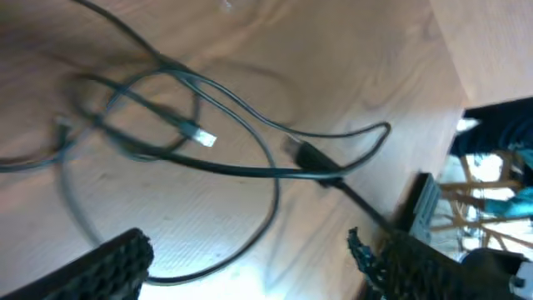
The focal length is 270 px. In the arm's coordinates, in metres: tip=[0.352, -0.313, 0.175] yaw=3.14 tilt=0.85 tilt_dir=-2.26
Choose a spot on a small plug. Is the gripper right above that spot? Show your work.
Small plug: at (202, 136)
Where the gripper would land: (148, 214)
Offset right in the picture ≈ 0.047 m
Offset up in the picture ≈ 0.076 m
Picture right, in the arm's axes = (cos(yaw), sin(yaw)) = (cos(3.14), sin(3.14)) = (-1.000, 0.002)
Picture up, in the arm's axes = (-sin(yaw), cos(yaw)) = (-0.002, -1.000)
Move = offset right · picture right + offset up · picture up = 0.047 · (-1.000, 0.002) + 0.076 · (-0.002, -1.000) = (-0.047, -0.076) m
Goal = tip + move = (0.352, -0.313) + (-0.047, -0.076) = (0.305, -0.389) m
Distance to move = √((-0.047)² + (-0.076)²) = 0.089 m
Lined up (within 0.02 m)? 0.089 ≥ 0.02, so no
